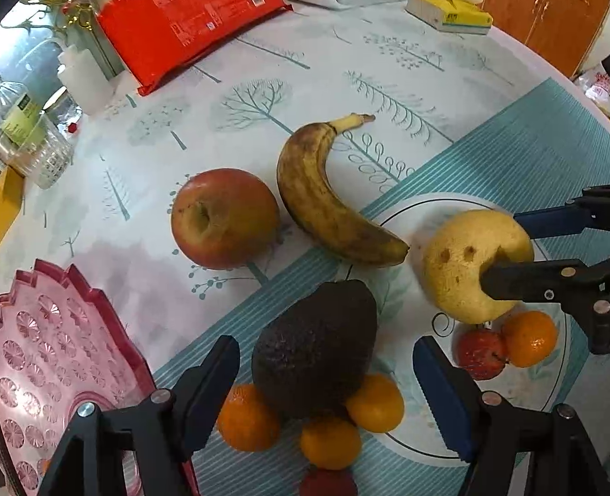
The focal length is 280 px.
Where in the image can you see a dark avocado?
(319,346)

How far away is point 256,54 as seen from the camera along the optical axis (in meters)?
0.312

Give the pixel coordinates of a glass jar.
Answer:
(49, 157)

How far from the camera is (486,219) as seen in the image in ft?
0.447

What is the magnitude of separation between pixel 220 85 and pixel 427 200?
10.43 inches

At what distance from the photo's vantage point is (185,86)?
0.298 meters

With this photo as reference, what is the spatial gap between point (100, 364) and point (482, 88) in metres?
0.489

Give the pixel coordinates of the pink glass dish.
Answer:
(49,346)

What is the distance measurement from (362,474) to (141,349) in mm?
179

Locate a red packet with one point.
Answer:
(186, 15)

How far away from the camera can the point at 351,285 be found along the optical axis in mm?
155

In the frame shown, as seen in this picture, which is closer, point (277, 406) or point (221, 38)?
point (277, 406)

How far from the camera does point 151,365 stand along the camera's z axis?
0.172 meters

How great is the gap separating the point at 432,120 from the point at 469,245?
0.567 ft

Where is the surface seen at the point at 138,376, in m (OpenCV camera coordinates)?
(-0.078, 0.057, 0.104)

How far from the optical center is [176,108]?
0.917ft

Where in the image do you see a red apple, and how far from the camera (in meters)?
(223,217), 0.152 meters

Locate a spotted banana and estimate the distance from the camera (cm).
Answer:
(319, 195), 17.9 cm

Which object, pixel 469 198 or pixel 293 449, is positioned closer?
pixel 293 449

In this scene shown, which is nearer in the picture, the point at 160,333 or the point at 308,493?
the point at 308,493

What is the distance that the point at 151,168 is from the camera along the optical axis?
0.801ft

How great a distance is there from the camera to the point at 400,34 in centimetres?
32.2

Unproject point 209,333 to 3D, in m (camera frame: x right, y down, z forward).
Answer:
(-0.066, 0.057, 0.179)
